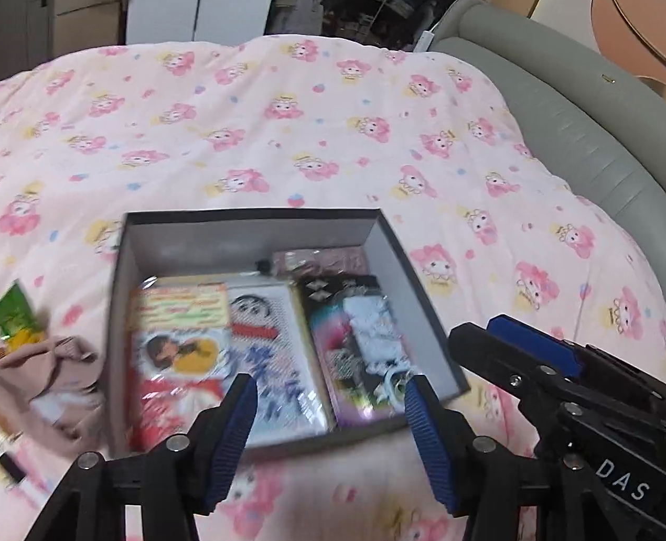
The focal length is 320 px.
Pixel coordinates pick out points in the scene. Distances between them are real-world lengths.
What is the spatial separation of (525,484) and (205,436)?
9.2 centimetres

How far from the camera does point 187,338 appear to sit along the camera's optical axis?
286 millimetres

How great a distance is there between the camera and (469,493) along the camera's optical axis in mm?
63

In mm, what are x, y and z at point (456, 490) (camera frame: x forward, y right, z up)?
(65, 33, -56)

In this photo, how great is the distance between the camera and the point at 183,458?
2.69 inches

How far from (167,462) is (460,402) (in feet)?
1.108

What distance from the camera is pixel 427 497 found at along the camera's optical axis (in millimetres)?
257

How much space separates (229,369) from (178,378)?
5.0 centimetres

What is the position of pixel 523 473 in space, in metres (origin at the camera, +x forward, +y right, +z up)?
(0.064, 0.053, -0.054)

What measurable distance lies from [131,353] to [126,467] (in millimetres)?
240

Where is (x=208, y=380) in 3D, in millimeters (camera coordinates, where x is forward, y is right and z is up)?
(266, -114, -98)

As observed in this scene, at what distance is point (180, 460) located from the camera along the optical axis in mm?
67

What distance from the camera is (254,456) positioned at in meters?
0.224

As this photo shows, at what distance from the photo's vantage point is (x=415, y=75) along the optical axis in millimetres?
719

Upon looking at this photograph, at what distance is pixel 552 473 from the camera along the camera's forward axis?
0.203ft

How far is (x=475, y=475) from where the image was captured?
0.067 m

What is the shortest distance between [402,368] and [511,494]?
0.900 feet

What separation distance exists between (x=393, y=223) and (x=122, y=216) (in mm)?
398
